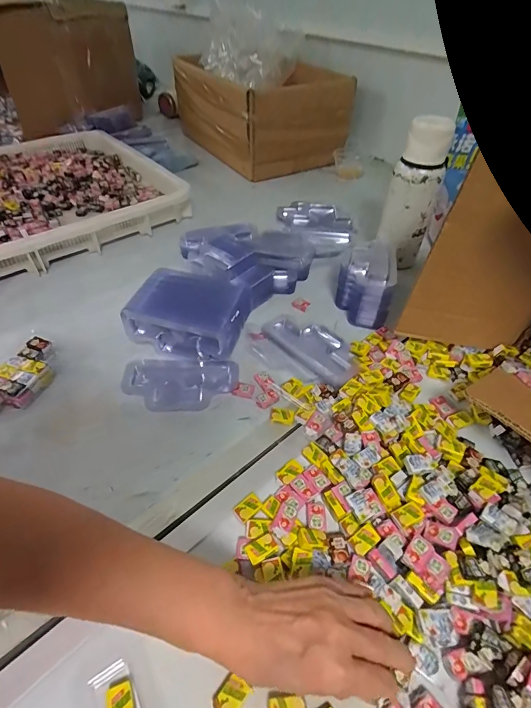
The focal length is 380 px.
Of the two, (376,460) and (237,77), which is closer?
(376,460)

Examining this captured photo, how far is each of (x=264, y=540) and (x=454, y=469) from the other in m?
0.205

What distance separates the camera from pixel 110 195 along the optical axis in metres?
0.761

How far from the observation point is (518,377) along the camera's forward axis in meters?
0.431

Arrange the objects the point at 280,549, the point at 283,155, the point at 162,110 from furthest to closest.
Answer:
the point at 162,110
the point at 283,155
the point at 280,549

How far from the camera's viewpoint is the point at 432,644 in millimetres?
292

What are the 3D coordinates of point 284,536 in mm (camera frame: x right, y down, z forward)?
(17, 163, 335)

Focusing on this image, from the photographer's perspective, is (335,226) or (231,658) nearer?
(231,658)

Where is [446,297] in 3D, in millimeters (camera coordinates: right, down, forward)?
(204, -64, 424)

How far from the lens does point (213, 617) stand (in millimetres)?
250

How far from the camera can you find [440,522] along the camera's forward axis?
1.119ft

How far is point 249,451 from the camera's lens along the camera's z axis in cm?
41.0

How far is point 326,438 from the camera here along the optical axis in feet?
1.349

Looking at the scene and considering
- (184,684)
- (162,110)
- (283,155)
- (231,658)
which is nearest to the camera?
(231,658)

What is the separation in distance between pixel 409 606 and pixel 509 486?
157mm

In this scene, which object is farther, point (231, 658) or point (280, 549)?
point (280, 549)

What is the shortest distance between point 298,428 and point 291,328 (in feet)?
0.561

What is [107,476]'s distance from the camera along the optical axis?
1.272ft

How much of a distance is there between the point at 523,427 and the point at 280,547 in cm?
25.4

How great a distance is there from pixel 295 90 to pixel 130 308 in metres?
0.637

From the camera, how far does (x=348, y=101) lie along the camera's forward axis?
33.96 inches

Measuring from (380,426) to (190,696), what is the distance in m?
0.278

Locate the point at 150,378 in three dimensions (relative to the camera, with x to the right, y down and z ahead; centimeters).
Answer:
(-14.3, 3.1, 46.7)
